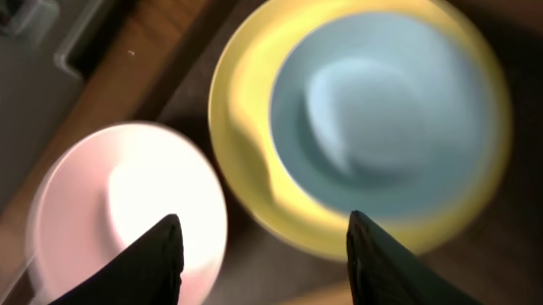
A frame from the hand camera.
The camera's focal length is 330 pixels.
After spinning the image a half circle, would the blue bowl at (384, 116) lie left or right of centre?
(A) right
(B) left
(B) left

Which half of the photo should I crop off to keep the part of the brown tray at (510, 262), left or right?
(A) right
(B) left
(B) left

Would the blue bowl at (384, 116) be left of centre in a horizontally flipped copy of this image?
(A) yes
(B) no
(A) yes

